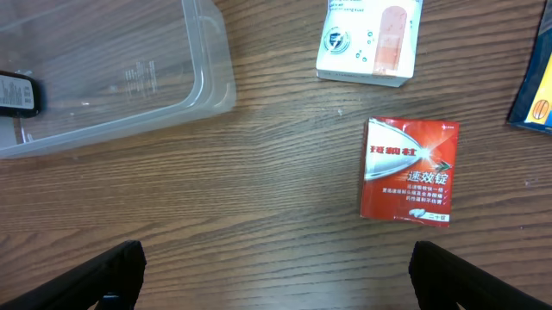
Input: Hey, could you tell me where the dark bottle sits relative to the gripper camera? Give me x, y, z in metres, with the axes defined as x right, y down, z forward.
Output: (-0.298, -0.076, 0.326)
